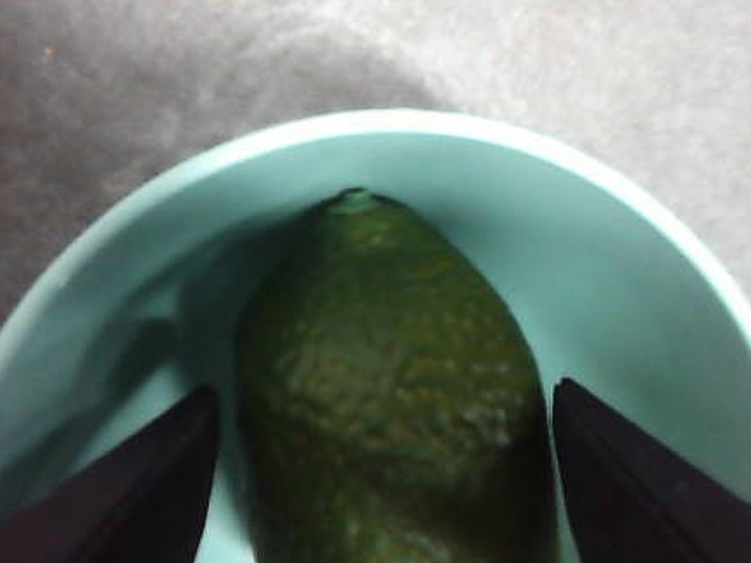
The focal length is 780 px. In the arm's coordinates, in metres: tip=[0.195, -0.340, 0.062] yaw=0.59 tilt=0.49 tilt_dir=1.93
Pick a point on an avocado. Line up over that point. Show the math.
Avocado: pixel (394, 425)
Spot straight below the gripper: (395, 405)
Gap right in the image: about -0.003 m
Gap up in the image: about 0.001 m
Image right, in the arm's axes = (cos(yaw), sin(yaw)) = (cos(0.59), sin(0.59)) = (0.831, 0.556)
Image up, in the arm's axes = (-sin(yaw), cos(yaw)) = (-0.556, 0.831)
Move = gap right * image right + gap up * image up = -0.003 * (0.831, 0.556) + 0.001 * (-0.556, 0.831) = (-0.003, -0.001) m
Goal = tip + move = (0.195, -0.340) + (-0.003, -0.001) = (0.192, -0.341) m
Distance to move = sqrt((-0.003)^2 + (-0.001)^2) = 0.003 m
Lined up to begin with (within 0.02 m)? 0.003 < 0.02, so yes
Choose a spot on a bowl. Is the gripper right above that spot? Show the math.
Bowl: pixel (85, 322)
Spot straight below the gripper: (395, 405)
Gap right in the image: about -0.045 m
Gap up in the image: about 0.014 m
Image right, in the arm's axes = (cos(yaw), sin(yaw)) = (cos(0.59), sin(0.59)) = (0.831, 0.556)
Image up, in the arm's axes = (-sin(yaw), cos(yaw)) = (-0.556, 0.831)
Move = gap right * image right + gap up * image up = -0.045 * (0.831, 0.556) + 0.014 * (-0.556, 0.831) = (-0.045, -0.013) m
Goal = tip + move = (0.195, -0.340) + (-0.045, -0.013) = (0.150, -0.353) m
Distance to move = sqrt((-0.045)^2 + (-0.013)^2) = 0.047 m
Lined up (within 0.02 m)? 0.047 >= 0.02, so no
